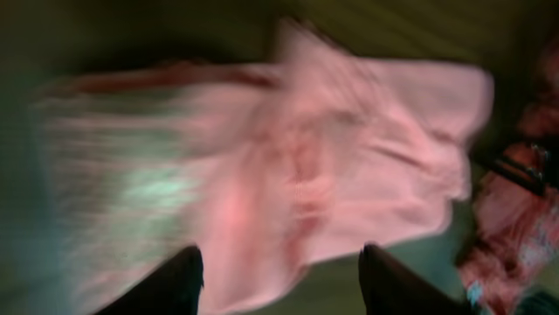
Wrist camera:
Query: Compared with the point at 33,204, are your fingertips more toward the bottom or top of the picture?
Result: bottom
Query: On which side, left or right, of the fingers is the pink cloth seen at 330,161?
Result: right
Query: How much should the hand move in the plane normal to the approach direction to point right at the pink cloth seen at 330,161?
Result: right: 47 millimetres, down: 51 millimetres
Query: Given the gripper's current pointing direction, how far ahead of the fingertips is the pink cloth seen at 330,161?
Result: 173 millimetres
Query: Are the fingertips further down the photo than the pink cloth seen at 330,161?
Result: yes
